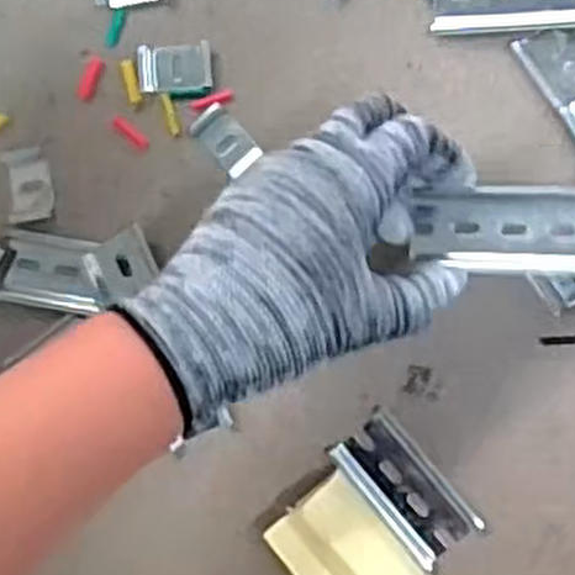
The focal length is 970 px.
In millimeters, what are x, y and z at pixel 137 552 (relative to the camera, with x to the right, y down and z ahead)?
(-73, 129, 486)

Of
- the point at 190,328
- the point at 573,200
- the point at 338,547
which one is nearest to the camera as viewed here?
the point at 190,328

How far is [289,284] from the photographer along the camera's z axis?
0.348m

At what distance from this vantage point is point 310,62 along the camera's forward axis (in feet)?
1.518

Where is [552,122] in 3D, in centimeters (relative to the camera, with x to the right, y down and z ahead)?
(12.2, -7.6, 43.9)

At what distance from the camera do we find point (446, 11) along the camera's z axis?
443mm

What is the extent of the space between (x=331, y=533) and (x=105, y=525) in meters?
0.114

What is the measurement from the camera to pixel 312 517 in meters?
0.452

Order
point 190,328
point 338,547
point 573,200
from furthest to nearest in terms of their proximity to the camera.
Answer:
point 338,547
point 573,200
point 190,328

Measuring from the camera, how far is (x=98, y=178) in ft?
1.576

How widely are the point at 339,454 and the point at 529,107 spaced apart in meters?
0.186

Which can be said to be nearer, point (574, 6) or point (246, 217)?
point (246, 217)

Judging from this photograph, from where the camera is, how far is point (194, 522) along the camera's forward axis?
19.00 inches

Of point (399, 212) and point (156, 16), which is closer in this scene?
point (399, 212)

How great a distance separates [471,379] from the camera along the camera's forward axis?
459 mm

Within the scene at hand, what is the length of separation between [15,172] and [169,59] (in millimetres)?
95

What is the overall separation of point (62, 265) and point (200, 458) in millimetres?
117

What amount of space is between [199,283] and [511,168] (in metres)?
0.177

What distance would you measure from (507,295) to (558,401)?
0.179 ft

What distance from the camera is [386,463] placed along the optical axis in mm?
467

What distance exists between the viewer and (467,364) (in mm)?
459

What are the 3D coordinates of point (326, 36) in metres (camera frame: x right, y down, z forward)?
(0.019, -0.121, 0.460)

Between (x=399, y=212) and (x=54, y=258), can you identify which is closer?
(x=399, y=212)
